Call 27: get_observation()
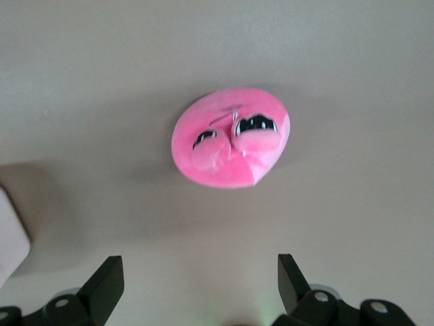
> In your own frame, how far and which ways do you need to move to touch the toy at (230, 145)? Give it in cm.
Right: 2.7 centimetres, up: 6.3 centimetres, forward: 16.6 centimetres
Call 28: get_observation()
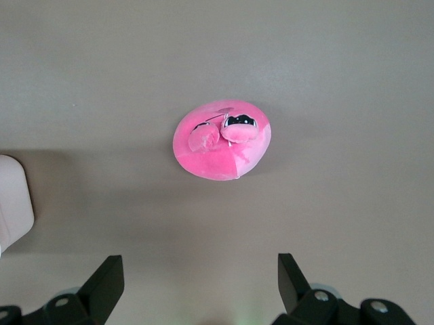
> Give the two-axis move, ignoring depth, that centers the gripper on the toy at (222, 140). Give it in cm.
Right: 1.9 centimetres, up: 6.7 centimetres
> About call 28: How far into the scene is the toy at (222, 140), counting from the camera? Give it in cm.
About 41.5 centimetres
